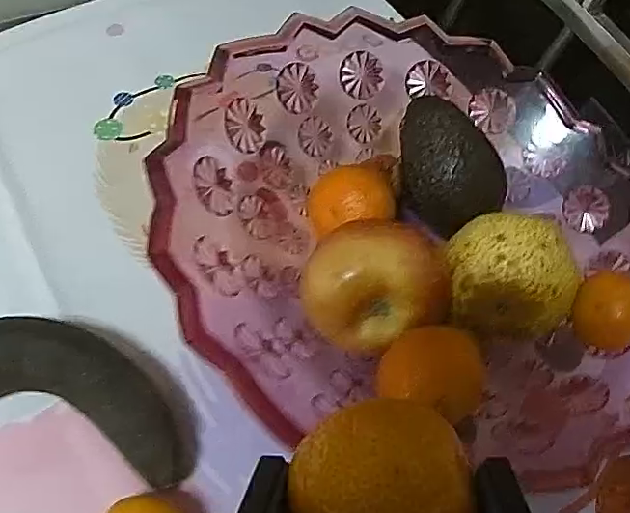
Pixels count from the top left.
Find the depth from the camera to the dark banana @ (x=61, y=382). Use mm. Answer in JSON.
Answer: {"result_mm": 232}
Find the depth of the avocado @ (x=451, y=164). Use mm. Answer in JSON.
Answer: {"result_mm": 301}
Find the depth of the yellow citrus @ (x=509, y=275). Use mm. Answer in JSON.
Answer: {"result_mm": 262}
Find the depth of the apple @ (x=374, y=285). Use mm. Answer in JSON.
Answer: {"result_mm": 244}
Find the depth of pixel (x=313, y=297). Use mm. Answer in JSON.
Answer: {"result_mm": 252}
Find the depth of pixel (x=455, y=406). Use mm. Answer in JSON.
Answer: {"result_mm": 227}
